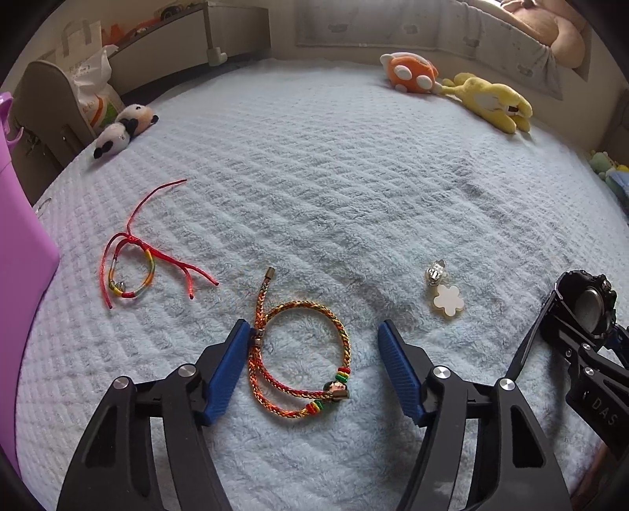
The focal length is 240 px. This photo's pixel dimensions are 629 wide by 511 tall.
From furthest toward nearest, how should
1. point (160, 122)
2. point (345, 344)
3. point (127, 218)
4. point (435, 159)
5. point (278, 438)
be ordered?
point (160, 122) → point (435, 159) → point (127, 218) → point (345, 344) → point (278, 438)

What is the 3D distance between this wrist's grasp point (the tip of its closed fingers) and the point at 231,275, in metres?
0.055

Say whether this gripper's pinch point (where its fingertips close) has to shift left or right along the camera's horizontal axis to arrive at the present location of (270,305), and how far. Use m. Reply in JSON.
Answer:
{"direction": "left", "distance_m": 0.022}

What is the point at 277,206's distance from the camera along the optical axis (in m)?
0.162

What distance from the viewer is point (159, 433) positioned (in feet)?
0.252

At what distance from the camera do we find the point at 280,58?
70.1 centimetres

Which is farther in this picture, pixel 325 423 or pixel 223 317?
pixel 223 317

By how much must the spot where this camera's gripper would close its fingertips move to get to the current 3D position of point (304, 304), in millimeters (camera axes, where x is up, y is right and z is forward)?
(14, -5, -12)

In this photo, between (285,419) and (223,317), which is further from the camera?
(223,317)

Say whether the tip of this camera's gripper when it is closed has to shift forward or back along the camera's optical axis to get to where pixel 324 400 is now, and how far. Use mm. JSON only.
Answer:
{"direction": "back", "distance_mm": 39}

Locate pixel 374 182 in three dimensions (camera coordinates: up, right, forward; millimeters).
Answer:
(62, 46, 177)

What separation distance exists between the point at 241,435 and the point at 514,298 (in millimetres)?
174

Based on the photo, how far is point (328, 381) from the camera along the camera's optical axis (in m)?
0.098

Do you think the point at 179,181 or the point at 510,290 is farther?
the point at 179,181

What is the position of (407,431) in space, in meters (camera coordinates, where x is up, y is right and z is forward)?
(-0.074, 0.041, 0.082)

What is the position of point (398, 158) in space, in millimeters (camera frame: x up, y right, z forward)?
(99, 79, 203)

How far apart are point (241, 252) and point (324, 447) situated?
114 millimetres

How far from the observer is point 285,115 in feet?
0.884

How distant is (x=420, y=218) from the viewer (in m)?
0.156

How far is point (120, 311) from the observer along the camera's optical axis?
114 millimetres

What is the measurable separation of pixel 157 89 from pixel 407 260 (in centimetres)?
94.9

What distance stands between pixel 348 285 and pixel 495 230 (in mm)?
137

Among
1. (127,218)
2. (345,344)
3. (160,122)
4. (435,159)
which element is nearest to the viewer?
(345,344)

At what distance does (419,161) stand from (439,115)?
20.9 centimetres

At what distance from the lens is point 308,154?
0.202m

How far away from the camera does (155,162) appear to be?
0.218 metres

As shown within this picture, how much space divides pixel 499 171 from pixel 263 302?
29.6cm
